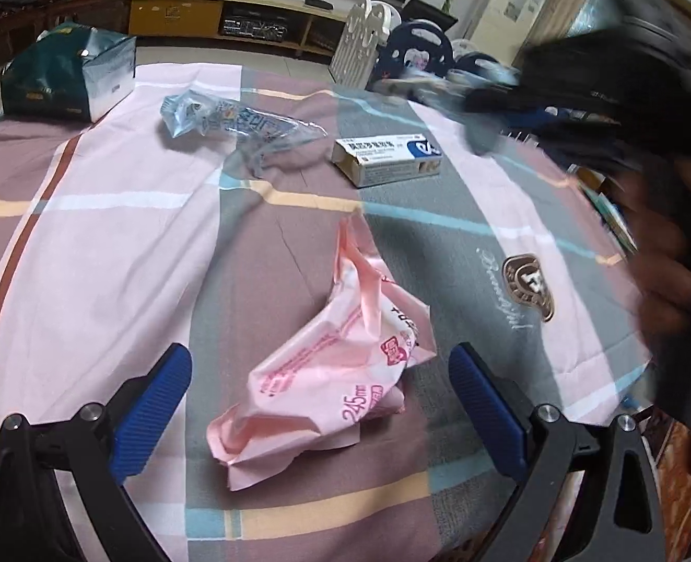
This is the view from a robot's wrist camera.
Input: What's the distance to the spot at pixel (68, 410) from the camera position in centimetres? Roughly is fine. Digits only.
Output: 9
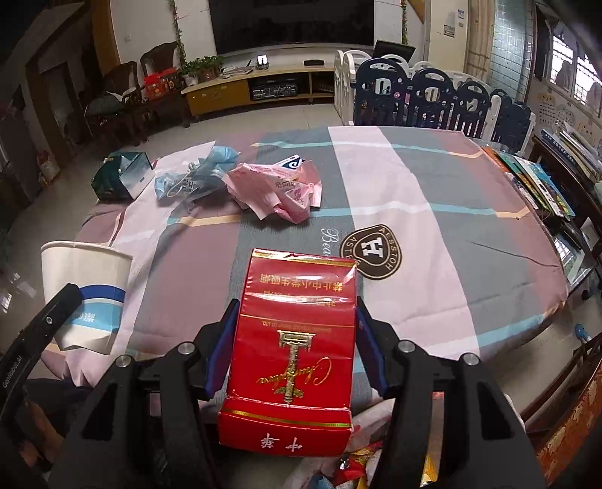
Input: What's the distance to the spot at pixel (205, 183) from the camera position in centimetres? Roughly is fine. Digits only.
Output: 32
